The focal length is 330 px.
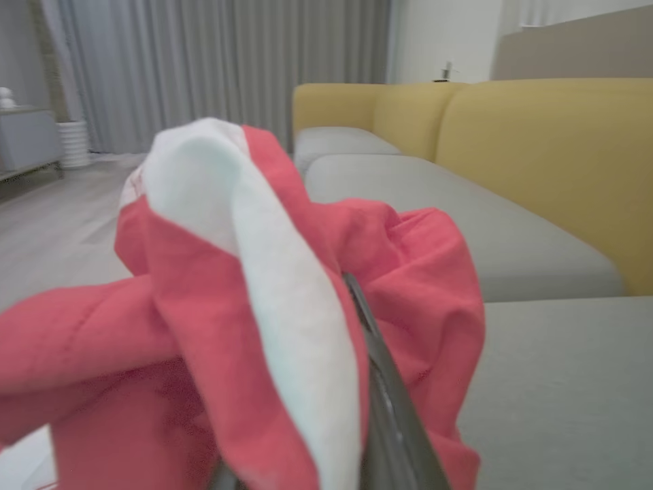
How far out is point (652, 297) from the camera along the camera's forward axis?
45.8 centimetres

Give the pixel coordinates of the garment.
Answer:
(196, 327)

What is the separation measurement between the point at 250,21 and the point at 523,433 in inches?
146.15

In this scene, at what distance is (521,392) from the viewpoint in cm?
28.4

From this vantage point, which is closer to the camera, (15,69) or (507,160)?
(507,160)

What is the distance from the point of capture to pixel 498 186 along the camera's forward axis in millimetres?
1085

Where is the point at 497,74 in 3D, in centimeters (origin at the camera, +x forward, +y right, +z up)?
(162.4, 83.3, 83.1)

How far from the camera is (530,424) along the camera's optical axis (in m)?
0.254

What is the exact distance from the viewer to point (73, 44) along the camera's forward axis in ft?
9.811

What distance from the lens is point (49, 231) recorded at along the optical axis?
1.546 m

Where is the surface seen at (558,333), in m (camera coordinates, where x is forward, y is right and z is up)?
(0.367, 0.263, -0.100)

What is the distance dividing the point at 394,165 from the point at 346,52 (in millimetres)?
2560

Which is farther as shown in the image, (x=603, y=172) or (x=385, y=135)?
(x=385, y=135)

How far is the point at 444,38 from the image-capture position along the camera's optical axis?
2.141 metres

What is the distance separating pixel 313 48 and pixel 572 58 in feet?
8.565

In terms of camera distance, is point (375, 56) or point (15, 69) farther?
point (375, 56)

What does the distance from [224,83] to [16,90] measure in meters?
1.638

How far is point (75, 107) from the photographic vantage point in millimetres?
3038
